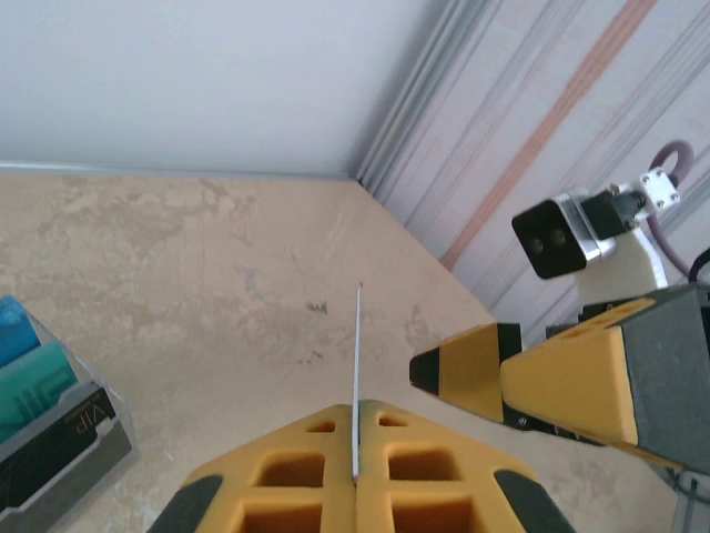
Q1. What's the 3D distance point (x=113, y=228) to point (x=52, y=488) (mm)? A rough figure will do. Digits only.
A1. 297

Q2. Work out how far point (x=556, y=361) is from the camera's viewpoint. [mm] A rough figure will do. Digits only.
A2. 142

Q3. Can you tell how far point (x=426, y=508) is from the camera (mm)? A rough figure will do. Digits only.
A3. 58

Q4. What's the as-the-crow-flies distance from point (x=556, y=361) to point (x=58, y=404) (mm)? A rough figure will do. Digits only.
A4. 282

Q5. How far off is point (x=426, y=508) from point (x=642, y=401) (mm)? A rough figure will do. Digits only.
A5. 109

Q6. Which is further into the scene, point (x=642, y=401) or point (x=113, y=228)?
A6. point (x=113, y=228)

